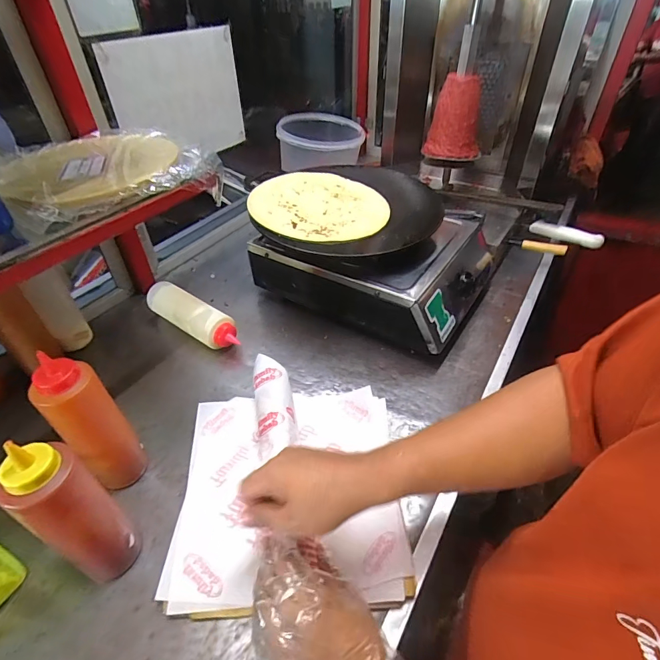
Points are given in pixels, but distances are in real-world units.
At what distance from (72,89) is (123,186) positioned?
287 millimetres

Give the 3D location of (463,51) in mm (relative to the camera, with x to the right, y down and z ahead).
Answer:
(290, -606, 876)

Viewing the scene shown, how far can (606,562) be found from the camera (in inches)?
9.36

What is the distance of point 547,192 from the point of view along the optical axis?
3.608 ft

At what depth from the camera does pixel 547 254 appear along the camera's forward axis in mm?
841

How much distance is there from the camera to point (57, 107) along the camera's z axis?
59.0cm

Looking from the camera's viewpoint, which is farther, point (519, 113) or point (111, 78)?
point (519, 113)

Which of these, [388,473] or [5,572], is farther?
[5,572]

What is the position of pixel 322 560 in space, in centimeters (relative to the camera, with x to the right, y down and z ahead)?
(-0.7, 23.3, 40.7)

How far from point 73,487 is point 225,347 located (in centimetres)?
35.2

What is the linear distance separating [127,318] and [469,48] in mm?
916

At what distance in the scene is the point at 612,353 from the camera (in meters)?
0.347

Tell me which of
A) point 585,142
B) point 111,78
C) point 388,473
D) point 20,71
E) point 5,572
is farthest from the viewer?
point 585,142

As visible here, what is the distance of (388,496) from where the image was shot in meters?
0.353

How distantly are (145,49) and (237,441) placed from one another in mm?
643

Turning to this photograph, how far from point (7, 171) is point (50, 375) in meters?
0.291

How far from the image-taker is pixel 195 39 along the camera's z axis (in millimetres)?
717

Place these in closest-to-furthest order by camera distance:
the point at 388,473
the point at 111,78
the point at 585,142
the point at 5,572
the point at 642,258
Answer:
the point at 388,473
the point at 5,572
the point at 111,78
the point at 585,142
the point at 642,258

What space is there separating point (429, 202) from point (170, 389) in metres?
0.549

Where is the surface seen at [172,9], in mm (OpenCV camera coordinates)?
(-422, -860, 1082)

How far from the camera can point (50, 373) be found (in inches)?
15.42

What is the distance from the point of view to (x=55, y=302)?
668mm

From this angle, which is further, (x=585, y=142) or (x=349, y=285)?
(x=585, y=142)
